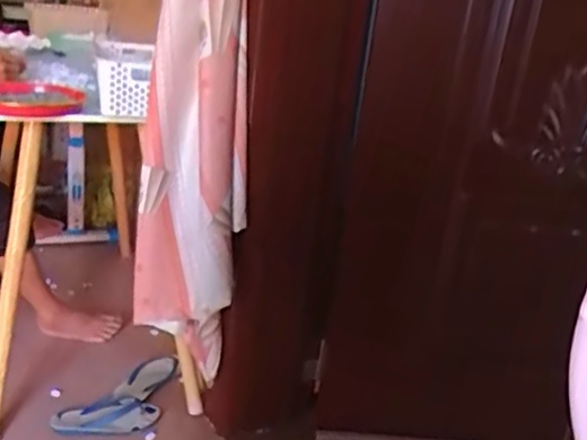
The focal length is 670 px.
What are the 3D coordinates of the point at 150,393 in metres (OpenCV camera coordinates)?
(-0.363, 0.440, 1.689)

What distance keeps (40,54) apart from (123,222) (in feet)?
2.36

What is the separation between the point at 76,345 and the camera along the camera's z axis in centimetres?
229.9

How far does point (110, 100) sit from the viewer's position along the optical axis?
1.24 metres

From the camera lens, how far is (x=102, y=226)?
7.882ft

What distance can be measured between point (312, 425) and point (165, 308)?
52.3 centimetres

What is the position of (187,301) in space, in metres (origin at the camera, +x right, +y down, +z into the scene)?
(-0.215, 0.166, 1.353)

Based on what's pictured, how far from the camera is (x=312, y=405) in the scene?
1.67 m

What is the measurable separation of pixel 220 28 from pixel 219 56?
48 mm

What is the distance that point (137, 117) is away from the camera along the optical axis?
1.26 m

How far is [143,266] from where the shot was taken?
53.30 inches

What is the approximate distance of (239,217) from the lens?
130.2 centimetres

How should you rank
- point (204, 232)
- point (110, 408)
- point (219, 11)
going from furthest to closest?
1. point (110, 408)
2. point (204, 232)
3. point (219, 11)

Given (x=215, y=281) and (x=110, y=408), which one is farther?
(x=110, y=408)

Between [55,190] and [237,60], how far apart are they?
1487 mm

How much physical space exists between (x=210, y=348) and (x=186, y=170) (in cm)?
42.2

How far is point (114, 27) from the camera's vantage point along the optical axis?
92.78 inches

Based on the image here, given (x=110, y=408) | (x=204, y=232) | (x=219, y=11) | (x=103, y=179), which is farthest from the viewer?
(x=103, y=179)

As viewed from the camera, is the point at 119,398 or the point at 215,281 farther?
the point at 119,398

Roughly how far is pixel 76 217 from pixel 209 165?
128.4 centimetres

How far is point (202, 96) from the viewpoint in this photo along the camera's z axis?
1179mm

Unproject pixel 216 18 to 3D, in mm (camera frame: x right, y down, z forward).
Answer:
(-134, -348, 1151)

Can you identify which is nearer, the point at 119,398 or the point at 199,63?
the point at 199,63
